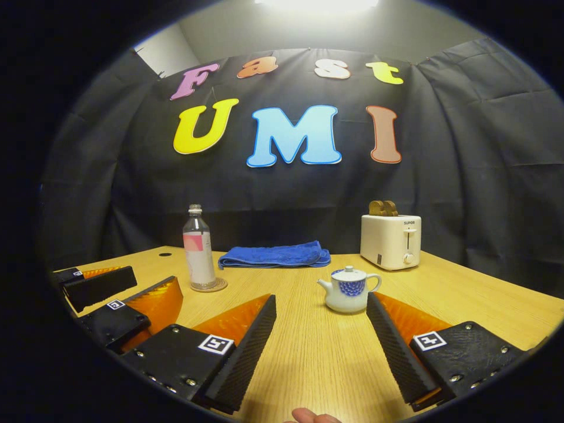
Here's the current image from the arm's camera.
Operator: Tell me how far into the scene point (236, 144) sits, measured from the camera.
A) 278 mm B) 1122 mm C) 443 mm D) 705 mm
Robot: D
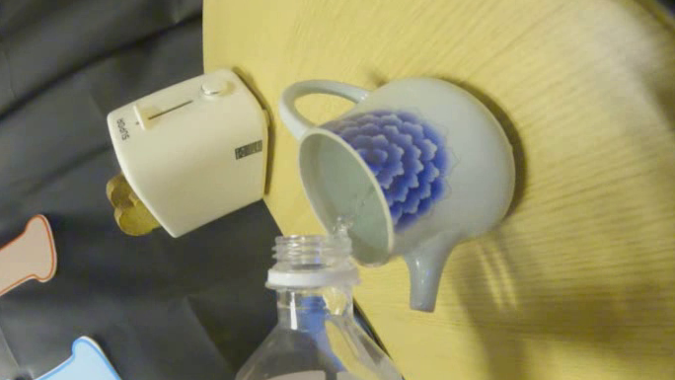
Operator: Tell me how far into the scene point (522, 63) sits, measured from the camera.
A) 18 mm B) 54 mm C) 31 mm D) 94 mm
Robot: D
